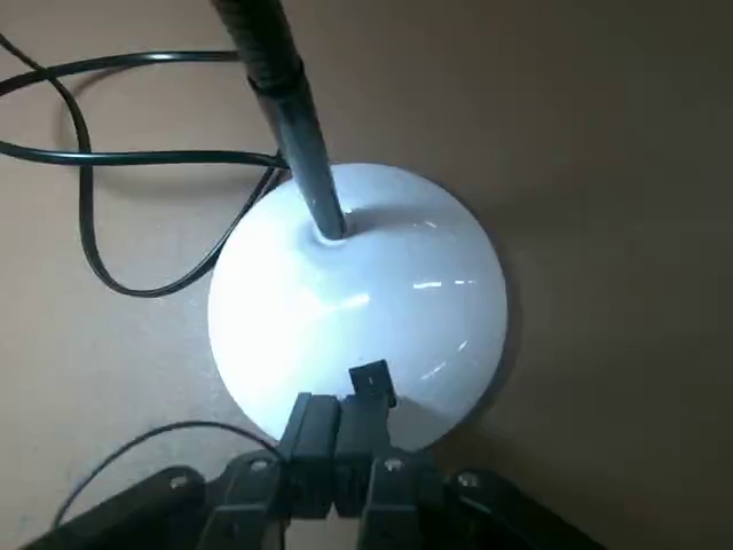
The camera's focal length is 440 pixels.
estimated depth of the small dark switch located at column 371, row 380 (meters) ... 0.18
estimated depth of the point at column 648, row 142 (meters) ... 0.22
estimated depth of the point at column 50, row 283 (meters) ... 0.22
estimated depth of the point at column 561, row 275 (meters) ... 0.21
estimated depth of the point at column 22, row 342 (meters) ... 0.22
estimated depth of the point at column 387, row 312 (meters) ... 0.20
